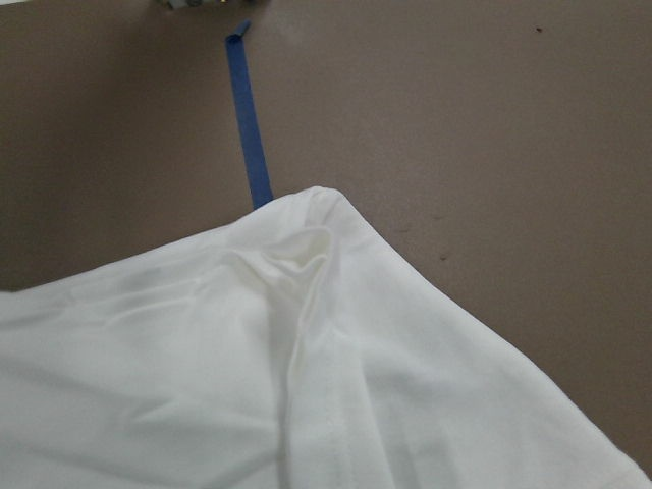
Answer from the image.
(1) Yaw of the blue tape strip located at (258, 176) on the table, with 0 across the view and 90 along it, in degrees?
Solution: 81 degrees
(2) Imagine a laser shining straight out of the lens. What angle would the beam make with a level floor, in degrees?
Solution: 62 degrees
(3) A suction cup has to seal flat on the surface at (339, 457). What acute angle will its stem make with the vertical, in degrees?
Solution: 2 degrees
